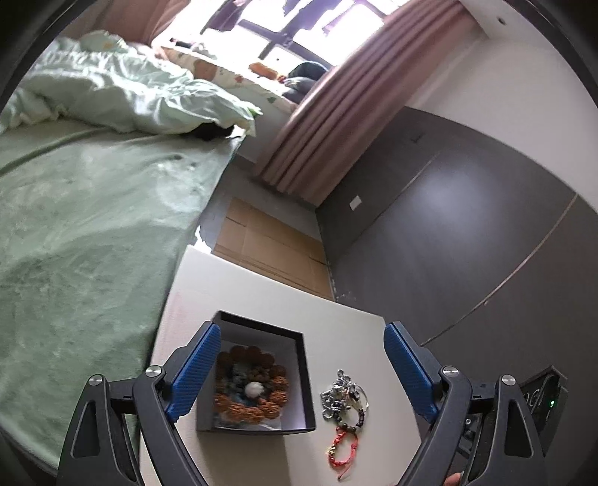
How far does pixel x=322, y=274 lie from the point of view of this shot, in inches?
52.9 inches
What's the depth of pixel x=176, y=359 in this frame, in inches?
3.0 inches
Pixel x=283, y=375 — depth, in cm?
22.9 centimeters
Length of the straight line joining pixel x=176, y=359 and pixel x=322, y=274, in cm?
128.1 centimeters
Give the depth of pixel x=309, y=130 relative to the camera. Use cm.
136.5 centimeters
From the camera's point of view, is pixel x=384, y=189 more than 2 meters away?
no
